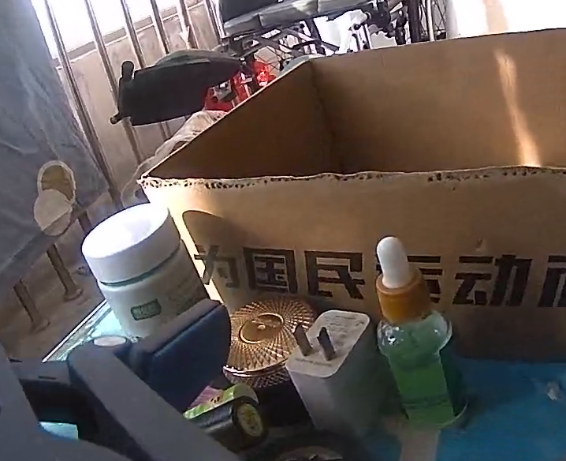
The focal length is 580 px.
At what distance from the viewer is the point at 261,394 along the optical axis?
0.294 metres

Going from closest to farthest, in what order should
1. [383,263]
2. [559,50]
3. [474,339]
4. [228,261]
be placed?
[383,263] < [474,339] < [228,261] < [559,50]

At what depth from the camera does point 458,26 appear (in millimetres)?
1430

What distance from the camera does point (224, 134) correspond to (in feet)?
1.348

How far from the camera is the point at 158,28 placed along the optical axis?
76.32 inches

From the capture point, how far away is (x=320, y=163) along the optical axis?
0.508 m

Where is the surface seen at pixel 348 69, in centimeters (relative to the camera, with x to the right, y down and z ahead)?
(5.3, -13.5, 48.5)

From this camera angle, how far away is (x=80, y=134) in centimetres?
160.7

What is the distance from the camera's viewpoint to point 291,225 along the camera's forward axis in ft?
0.990

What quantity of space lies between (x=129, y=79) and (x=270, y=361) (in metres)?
1.055

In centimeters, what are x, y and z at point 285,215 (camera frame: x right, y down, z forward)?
(0.1, -0.7, 29.9)

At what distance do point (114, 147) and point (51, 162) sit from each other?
31.2cm

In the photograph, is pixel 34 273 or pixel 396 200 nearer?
pixel 396 200

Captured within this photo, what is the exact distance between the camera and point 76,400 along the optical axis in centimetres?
8.5

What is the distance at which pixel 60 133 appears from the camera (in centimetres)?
154.5

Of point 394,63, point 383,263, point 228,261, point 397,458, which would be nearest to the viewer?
point 383,263

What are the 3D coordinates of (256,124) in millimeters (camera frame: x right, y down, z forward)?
(-21, -79, 438)

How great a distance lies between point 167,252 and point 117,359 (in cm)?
21.5

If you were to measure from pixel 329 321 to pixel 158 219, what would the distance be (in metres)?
0.103

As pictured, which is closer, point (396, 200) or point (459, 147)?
point (396, 200)

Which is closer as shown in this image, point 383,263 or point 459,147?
point 383,263

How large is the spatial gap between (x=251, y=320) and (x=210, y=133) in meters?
0.142

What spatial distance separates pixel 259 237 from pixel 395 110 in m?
0.219
